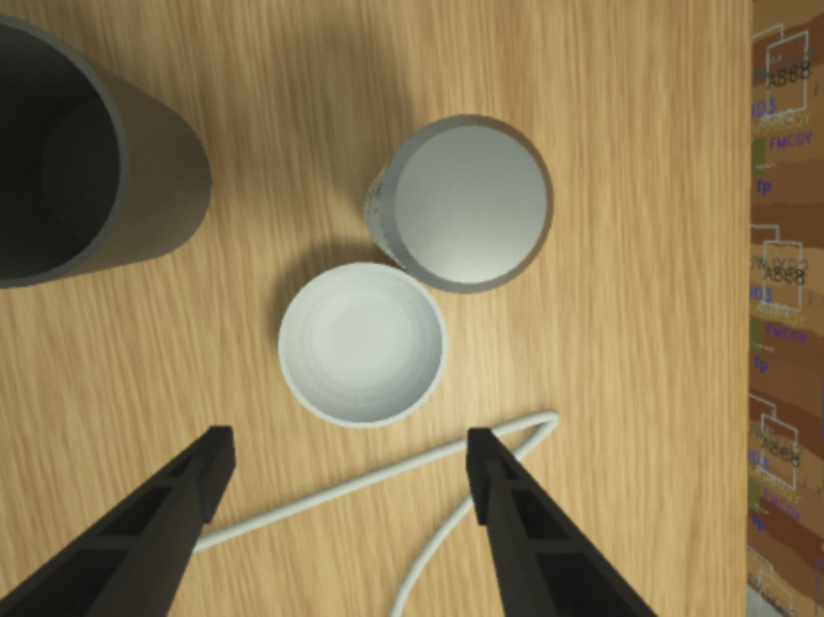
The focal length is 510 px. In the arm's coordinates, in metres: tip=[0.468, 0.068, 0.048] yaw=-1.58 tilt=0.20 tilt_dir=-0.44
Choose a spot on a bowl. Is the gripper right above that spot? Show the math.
Bowl: at (362, 345)
Going straight down, the gripper lands at: (347, 333)
Offset right in the image ≈ 0.008 m
Offset up in the image ≈ -0.007 m
Image right, in the arm's axes = (cos(yaw), sin(yaw)) = (cos(-1.58), sin(-1.58)) = (-0.009, -1.000)
Image up, in the arm's axes = (-sin(yaw), cos(yaw)) = (1.000, -0.009)
Move = offset right · image right + offset up · image up = 0.008 · (-0.009, -1.000) + (-0.007) · (1.000, -0.009) = (-0.007, -0.008) m
Target = tip + move = (0.468, 0.068) + (-0.007, -0.008) = (0.461, 0.060) m
Distance to move = √((-0.007)² + (-0.008)²) = 0.011 m
Lined up (within 0.02 m)? 0.011 < 0.02, so yes
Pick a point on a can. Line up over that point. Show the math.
Can: at (462, 204)
Going straight down, the gripper lands at: (347, 333)
Offset right in the image ≈ 0.032 m
Offset up in the image ≈ 0.067 m
Image right, in the arm's axes = (cos(yaw), sin(yaw)) = (cos(-1.58), sin(-1.58)) = (-0.009, -1.000)
Image up, in the arm's axes = (-sin(yaw), cos(yaw)) = (1.000, -0.009)
Move = offset right · image right + offset up · image up = 0.032 · (-0.009, -1.000) + 0.067 · (1.000, -0.009) = (0.067, -0.033) m
Target = tip + move = (0.468, 0.068) + (0.067, -0.033) = (0.535, 0.035) m
Distance to move = √(0.067² + (-0.033)²) = 0.075 m
Lined up to begin with (within 0.02 m)? 0.075 ≥ 0.02, so no
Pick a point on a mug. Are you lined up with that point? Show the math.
Mug: at (11, 148)
Going straight down, the gripper lands at: (347, 333)
Offset right in the image ≈ -0.153 m
Offset up in the image ≈ 0.093 m
Image right, in the arm's axes = (cos(yaw), sin(yaw)) = (cos(-1.58), sin(-1.58)) = (-0.009, -1.000)
Image up, in the arm's axes = (-sin(yaw), cos(yaw)) = (1.000, -0.009)
Move = offset right · image right + offset up · image up = -0.153 · (-0.009, -1.000) + 0.093 · (1.000, -0.009) = (0.094, 0.152) m
Target = tip + move = (0.468, 0.068) + (0.094, 0.152) = (0.562, 0.220) m
Distance to move = √(0.094² + 0.152²) = 0.179 m
Lined up (within 0.02 m)? 0.179 ≥ 0.02, so no
